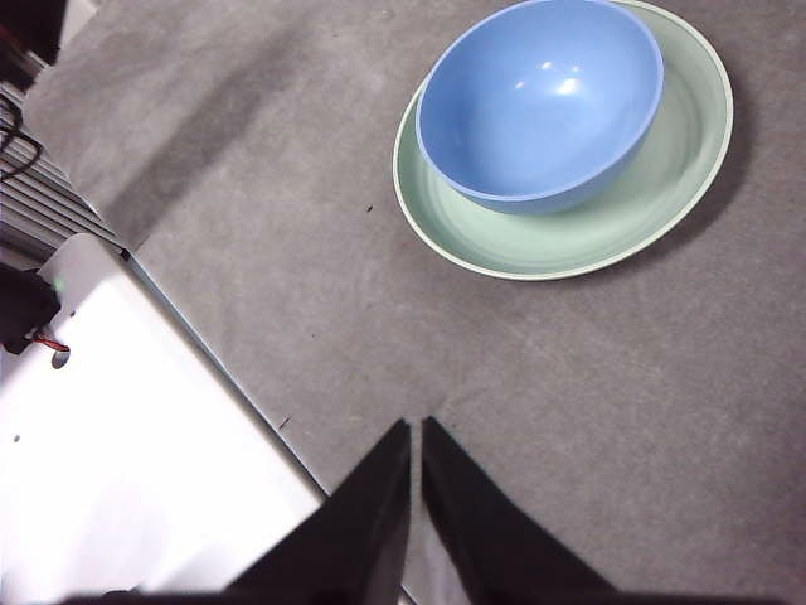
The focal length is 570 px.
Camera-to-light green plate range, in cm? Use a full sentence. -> Along the camera's viewing axis, the light green plate is 32.7 cm out.
